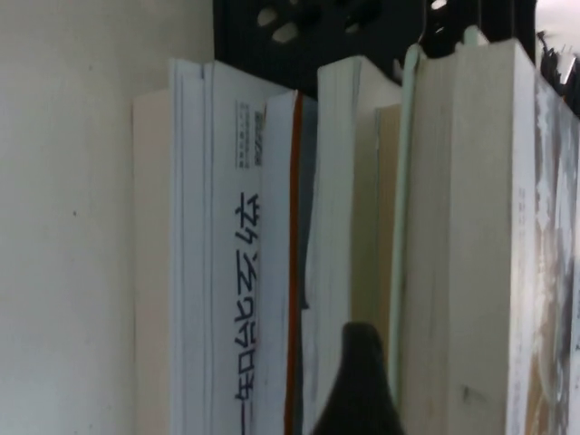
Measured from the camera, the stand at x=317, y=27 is 24.8 cm away.
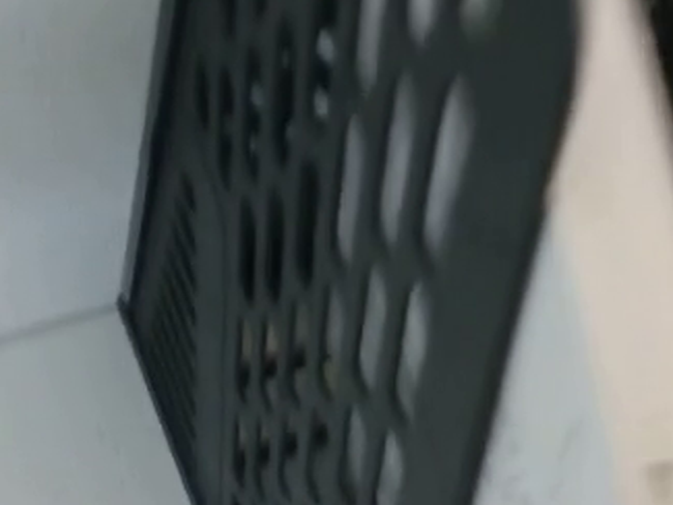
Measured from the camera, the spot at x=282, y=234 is 21.9 cm away.
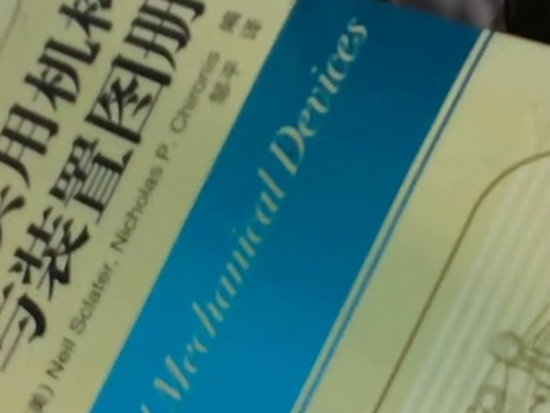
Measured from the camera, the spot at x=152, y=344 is 19.5 cm away.
